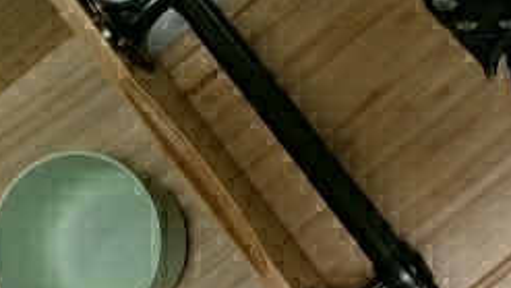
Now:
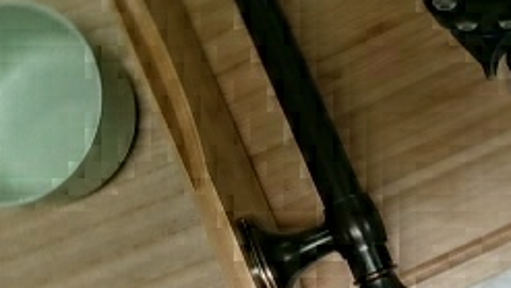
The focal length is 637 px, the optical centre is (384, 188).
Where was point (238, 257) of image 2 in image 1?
out of view
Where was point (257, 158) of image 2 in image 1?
[296, 234]
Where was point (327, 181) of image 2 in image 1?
[370, 239]
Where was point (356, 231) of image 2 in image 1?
[406, 276]
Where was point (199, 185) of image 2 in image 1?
[264, 271]
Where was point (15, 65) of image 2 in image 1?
[67, 208]
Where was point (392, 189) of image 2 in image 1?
[422, 230]
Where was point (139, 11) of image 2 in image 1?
[174, 137]
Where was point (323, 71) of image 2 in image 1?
[335, 143]
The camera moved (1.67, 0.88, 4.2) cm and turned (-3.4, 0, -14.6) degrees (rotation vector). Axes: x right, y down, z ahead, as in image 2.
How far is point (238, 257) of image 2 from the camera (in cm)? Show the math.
Same point in image 1: out of view, so can't triangulate
Depth by eye ≈ 29.5 cm
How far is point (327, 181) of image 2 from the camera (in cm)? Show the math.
Same point in image 1: (370, 239)
Lens distortion: small
Without the rotation = (370, 239) rotated by (3.4, 0, 14.6) degrees = (362, 196)
Disparity in x = 362 - 327 = 35 px
Pixels from centre = 362 - 384 = -22 px
Depth = (focal length × move right - pixels from centre × move ahead) / disparity = (637 × 1.67 - (-22) × 4.2) / 35 = (1063.79 - (-92.4)) / 35 = 1156.19 / 35 = 33.0 cm
